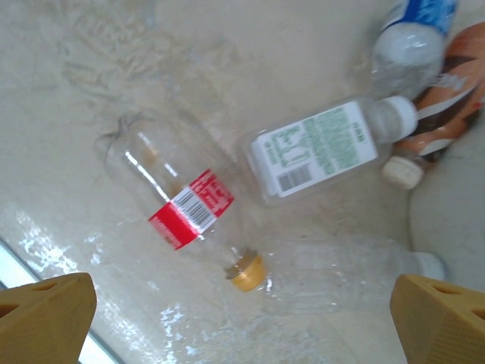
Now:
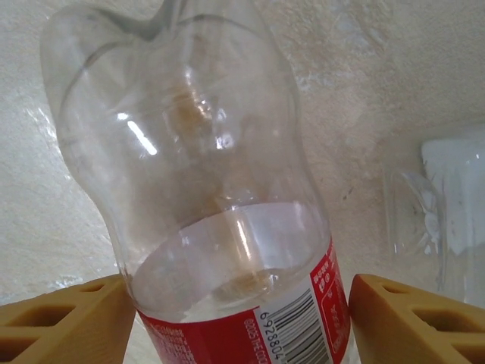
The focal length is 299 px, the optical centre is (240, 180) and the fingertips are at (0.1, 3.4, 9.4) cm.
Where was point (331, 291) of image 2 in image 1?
[205, 191]
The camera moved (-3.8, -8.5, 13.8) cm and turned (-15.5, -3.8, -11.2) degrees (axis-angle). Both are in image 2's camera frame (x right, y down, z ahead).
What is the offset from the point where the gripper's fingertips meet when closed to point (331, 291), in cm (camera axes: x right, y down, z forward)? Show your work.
Same point in image 1: (205, 191)
Lens distortion: small
Without the rotation = (205, 191) rotated by (15.5, 3.8, 11.2) degrees = (231, 104)
Disparity in y = 104 - 291 = -187 px
Pixels from centre = 104 - 180 = -76 px
Depth = (focal length * move down - pixels from centre * move ahead) / disparity = (299 * (-8.5) - (-76) * 13.8) / (-187) = (-2541.5 - (-1048.8)) / (-187) = -1492.7 / (-187) = 8.0 cm
Right of the camera = (x - centre x) * depth / focal length = (331 - 240) * 8.0 / 299 = 2.4 cm
Down from the camera = (y - centre y) * depth / focal length = (291 - 180) * 8.0 / 299 = 3.0 cm
From the fingertips = (right, down, depth) - fingertips = (2.4, 3.0, 8.0) - (0.1, 3.4, 9.4) = (2.3, -0.4, -1.4) cm
Between the fingers? maybe
